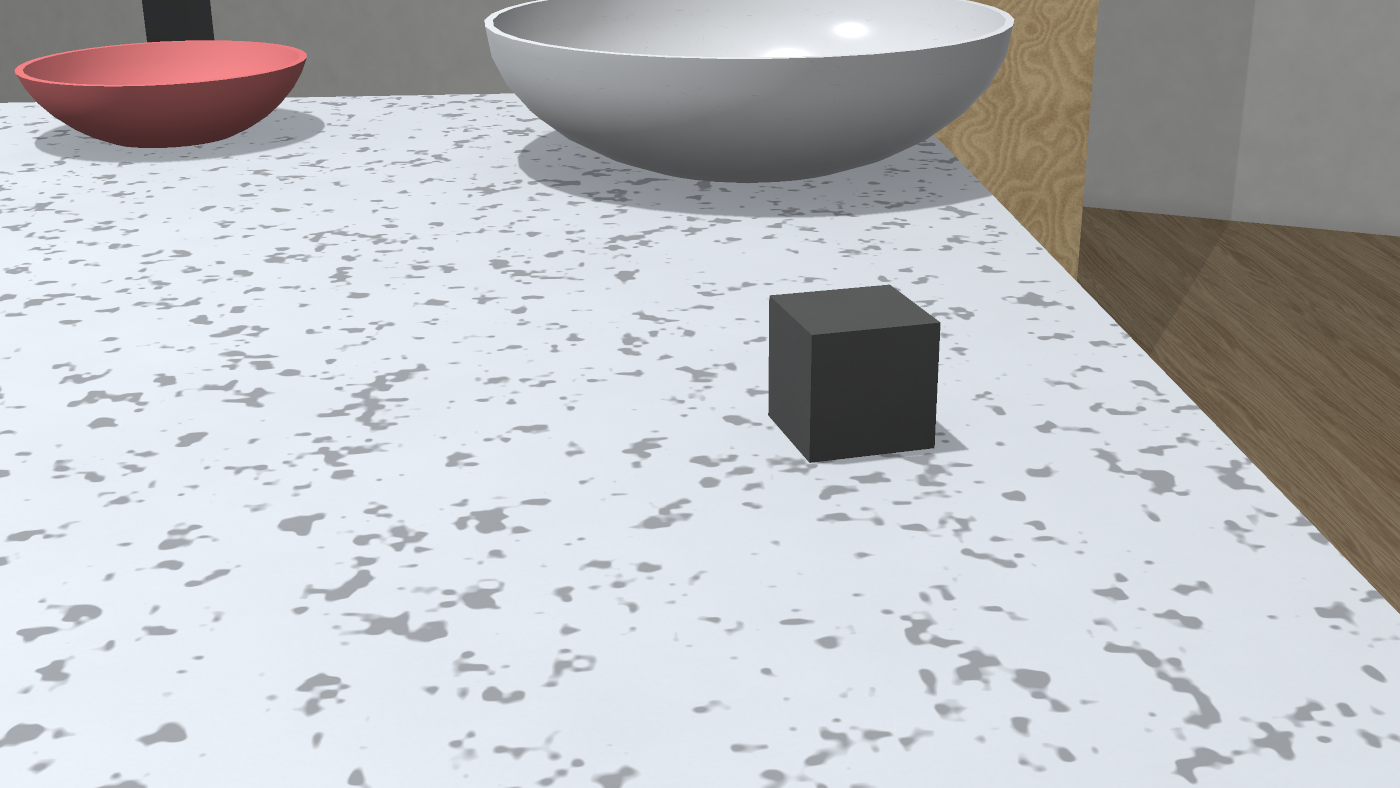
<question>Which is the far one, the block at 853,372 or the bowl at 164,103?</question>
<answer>the bowl</answer>
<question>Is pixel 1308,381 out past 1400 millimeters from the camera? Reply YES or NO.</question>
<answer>YES</answer>
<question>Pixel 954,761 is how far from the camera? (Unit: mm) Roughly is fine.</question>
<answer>234 millimeters</answer>
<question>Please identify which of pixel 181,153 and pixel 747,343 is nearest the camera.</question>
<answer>pixel 747,343</answer>
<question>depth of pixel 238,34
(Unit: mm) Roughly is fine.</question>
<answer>4897 millimeters</answer>
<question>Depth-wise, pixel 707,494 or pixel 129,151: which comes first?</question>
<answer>pixel 707,494</answer>
